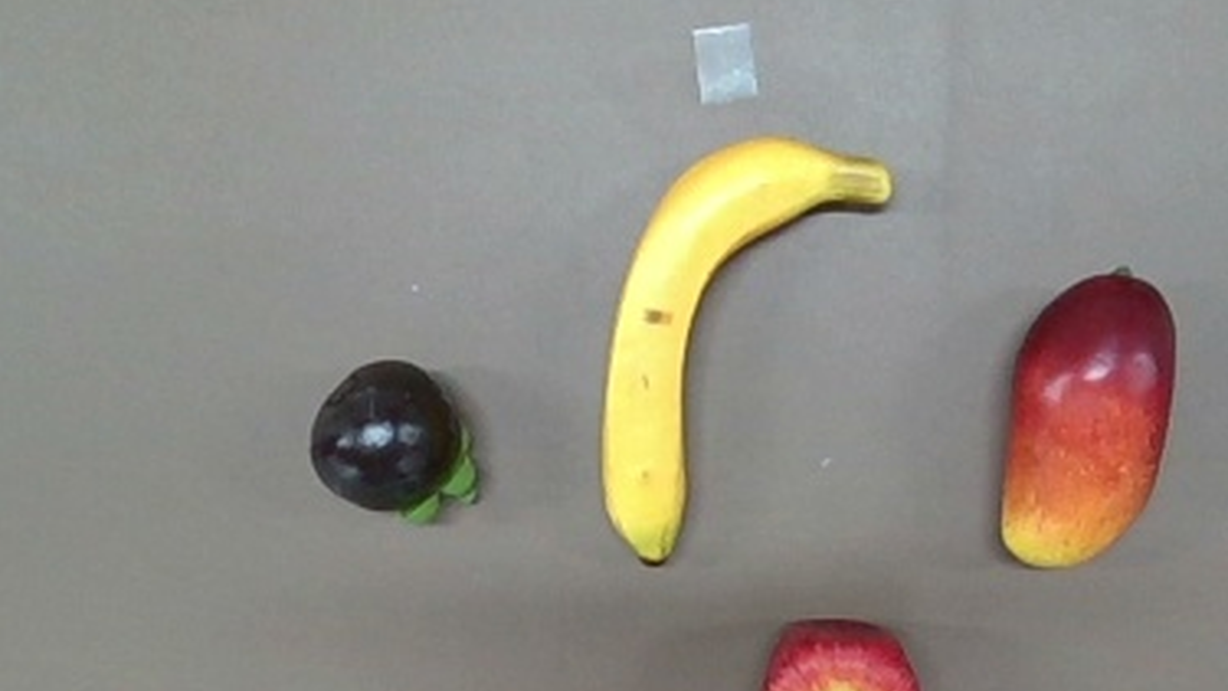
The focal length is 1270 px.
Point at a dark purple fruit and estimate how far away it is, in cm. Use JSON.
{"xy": [388, 437], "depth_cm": 50.4}
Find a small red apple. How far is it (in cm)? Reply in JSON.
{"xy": [839, 682], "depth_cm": 51.3}
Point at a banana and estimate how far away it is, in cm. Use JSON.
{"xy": [751, 185], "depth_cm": 50.5}
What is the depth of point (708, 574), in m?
0.567
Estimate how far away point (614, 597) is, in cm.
57.1
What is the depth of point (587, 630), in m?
0.574
